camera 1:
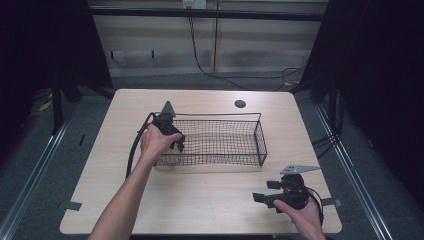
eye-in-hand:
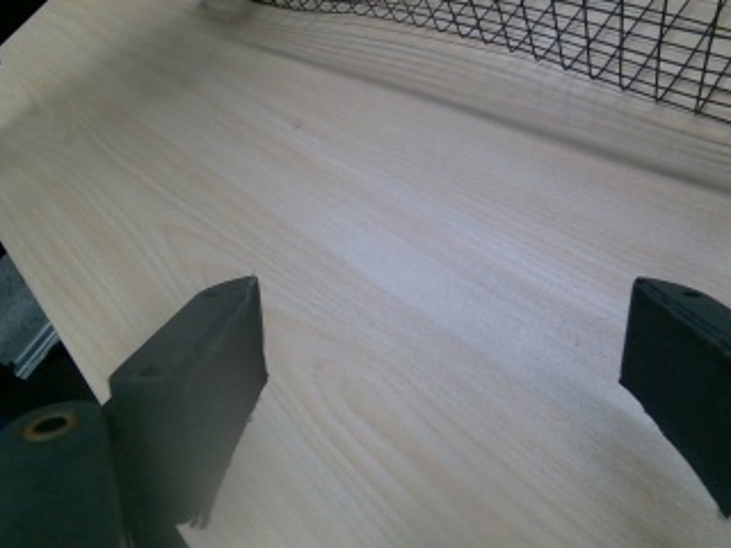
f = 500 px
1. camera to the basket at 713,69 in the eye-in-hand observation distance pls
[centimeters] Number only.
16.4
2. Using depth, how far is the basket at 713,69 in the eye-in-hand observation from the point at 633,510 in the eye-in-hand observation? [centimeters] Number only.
14.9
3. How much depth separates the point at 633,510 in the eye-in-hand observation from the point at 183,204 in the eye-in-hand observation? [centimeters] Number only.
13.3
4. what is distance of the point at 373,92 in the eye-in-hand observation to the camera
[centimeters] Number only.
23.3
